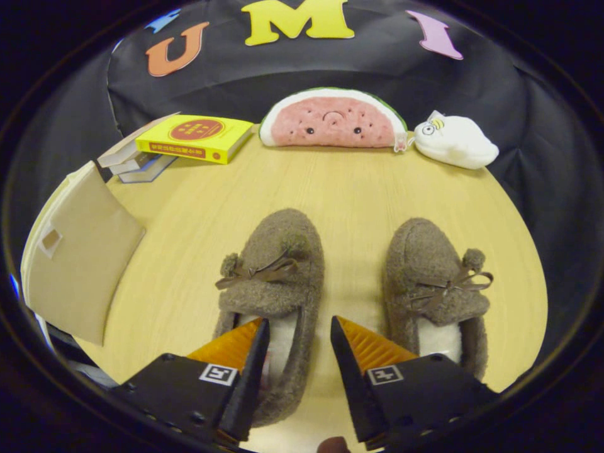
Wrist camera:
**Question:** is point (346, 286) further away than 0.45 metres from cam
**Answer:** no

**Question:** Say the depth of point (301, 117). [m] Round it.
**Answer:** approx. 0.34 metres

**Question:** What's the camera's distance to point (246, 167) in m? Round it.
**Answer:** approx. 0.38 metres

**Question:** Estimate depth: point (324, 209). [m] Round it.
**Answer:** approx. 0.27 metres

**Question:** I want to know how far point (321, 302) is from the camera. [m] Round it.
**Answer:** approx. 0.18 metres

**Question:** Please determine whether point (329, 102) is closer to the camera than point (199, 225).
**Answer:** no

